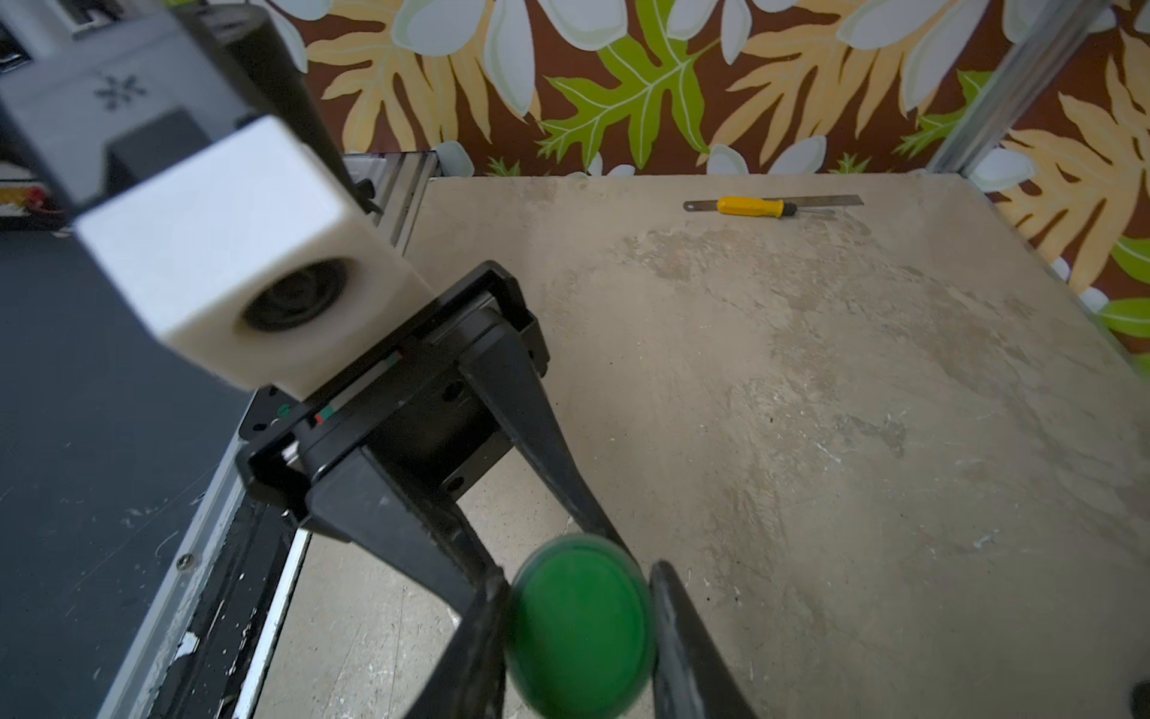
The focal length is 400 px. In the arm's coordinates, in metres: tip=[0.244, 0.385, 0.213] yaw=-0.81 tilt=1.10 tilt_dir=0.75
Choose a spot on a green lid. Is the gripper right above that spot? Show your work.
Green lid: pixel (581, 642)
Spot straight below the gripper: (575, 589)
Gap right in the picture ≈ 0.002 m
Gap up in the picture ≈ -0.010 m
Picture right, in the arm's axes = (cos(yaw), sin(yaw)) = (cos(-0.81), sin(-0.81)) = (0.689, -0.724)
Picture up, in the arm's axes = (-sin(yaw), cos(yaw)) = (0.724, 0.689)
Move = gap right × picture right + gap up × picture up = 0.002 × (0.689, -0.724) + (-0.010) × (0.724, 0.689) = (-0.006, -0.008) m
New position = tip + move = (0.244, 0.385) + (-0.006, -0.008) = (0.238, 0.377) m
Distance to move = √((-0.006)² + (-0.008)²) = 0.010 m
Lined up (within 0.02 m)? 0.010 < 0.02, so yes
